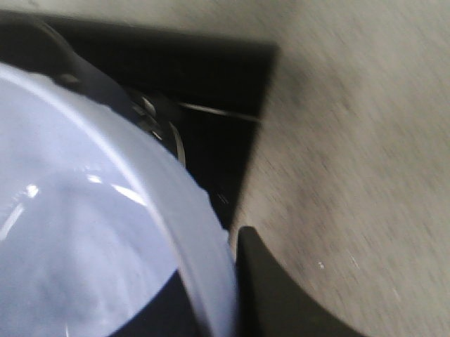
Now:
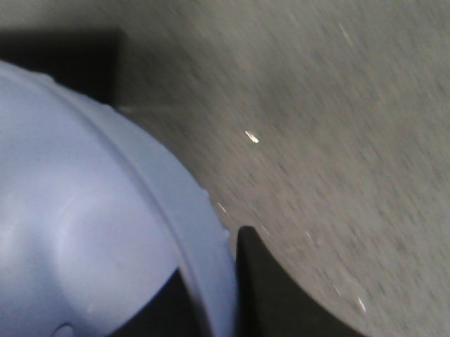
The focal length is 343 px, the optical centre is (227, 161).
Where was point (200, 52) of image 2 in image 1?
[353, 80]
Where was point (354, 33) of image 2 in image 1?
out of view
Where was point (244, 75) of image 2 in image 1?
[397, 112]
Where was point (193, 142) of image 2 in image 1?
[326, 168]
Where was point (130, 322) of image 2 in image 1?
on the gripper
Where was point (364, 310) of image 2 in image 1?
out of view
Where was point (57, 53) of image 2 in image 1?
[215, 58]
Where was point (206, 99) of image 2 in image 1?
[350, 128]
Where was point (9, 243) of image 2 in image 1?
hidden
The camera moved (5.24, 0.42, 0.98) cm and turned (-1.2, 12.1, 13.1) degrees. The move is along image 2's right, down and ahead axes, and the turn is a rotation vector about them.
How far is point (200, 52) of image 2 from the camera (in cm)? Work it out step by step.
Match in image 1: (353, 80)
Lens distortion: small
Corrected for the turn = (353, 80) rotated by (1.2, -12.1, -13.1) degrees = (256, 59)
Shift in x = 256 - 200 = 56 px
Pixels from centre = 256 - 227 = 29 px
Depth = (focal length * move right - pixels from centre * move ahead) / shift = (343 * 5.24 - 29 * 0.98) / 56 = (1797.32 - 28.42) / 56 = 1768.9 / 56 = 31.6 cm
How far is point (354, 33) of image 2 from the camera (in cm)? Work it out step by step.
Match in image 1: out of view, so can't triangulate
Depth ~ 30.8 cm
